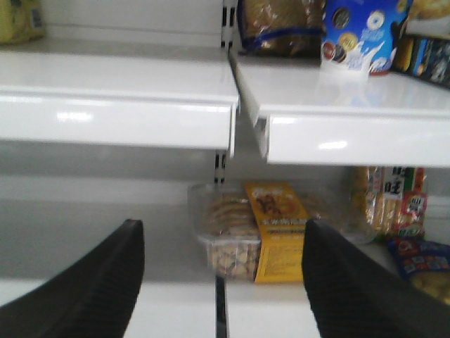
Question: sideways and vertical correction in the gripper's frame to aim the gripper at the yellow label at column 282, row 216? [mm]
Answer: The sideways and vertical offset from the gripper's axis to the yellow label at column 282, row 216 is 80 mm right and 170 mm down.

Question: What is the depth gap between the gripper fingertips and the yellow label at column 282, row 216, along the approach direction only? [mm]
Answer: In the gripper's forward direction, the gap from the tips to the yellow label at column 282, row 216 measures 301 mm.

